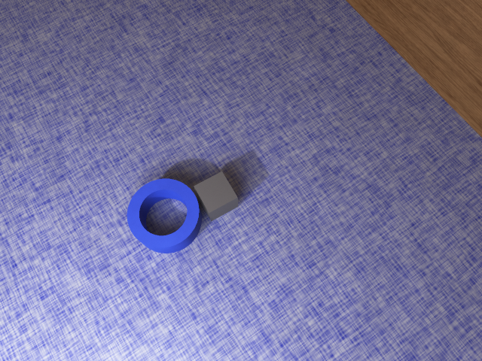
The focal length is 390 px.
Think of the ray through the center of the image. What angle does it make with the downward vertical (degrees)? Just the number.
20
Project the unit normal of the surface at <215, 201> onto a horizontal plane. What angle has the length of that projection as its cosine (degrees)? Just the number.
90
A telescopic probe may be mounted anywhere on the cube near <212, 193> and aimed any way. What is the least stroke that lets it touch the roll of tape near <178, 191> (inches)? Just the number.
0.2
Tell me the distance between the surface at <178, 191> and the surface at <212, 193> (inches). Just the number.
2.1
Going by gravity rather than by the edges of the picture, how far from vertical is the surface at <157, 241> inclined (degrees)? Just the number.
90
